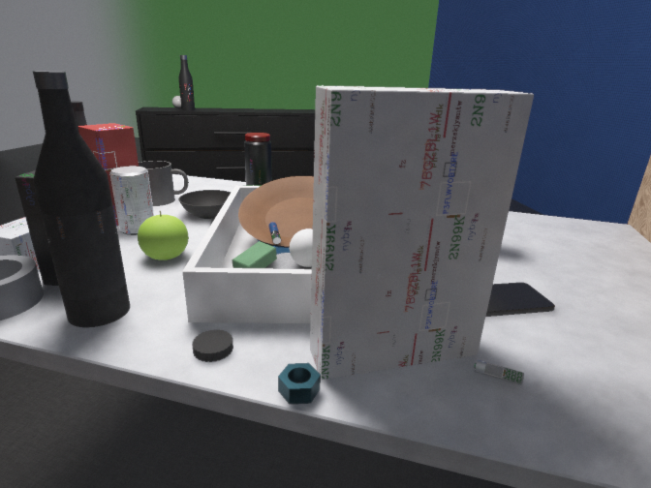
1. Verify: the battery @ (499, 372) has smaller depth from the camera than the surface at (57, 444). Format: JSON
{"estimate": true}
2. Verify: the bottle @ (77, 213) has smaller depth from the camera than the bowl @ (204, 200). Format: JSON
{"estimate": true}
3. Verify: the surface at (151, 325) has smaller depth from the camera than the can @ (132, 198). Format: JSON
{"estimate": true}
